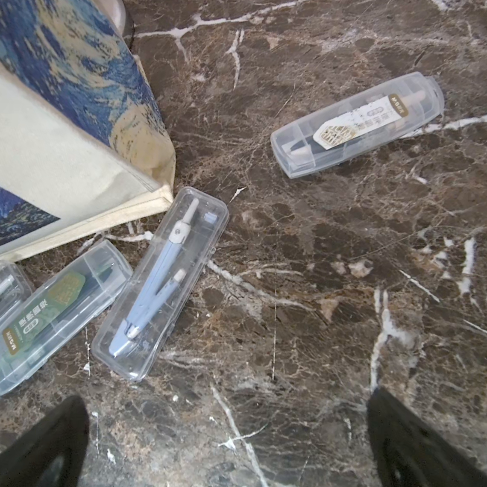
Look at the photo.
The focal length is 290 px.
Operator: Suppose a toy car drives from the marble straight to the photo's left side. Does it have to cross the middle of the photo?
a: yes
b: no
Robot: a
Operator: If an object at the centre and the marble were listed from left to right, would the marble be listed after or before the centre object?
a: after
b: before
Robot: a
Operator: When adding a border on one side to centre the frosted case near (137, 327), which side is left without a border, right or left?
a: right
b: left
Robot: a
